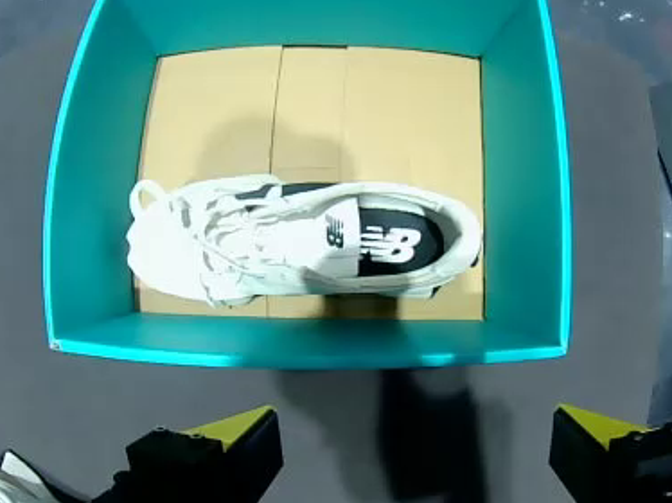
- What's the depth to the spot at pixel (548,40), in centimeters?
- 22.7cm.
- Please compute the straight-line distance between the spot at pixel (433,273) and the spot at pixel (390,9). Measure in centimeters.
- 24.1cm.
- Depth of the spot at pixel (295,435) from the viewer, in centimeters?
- 35.0cm.
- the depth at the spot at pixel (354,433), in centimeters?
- 35.1cm.
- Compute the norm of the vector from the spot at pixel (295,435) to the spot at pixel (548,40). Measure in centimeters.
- 42.1cm.
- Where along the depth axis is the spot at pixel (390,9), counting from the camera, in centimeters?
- 29.4cm.
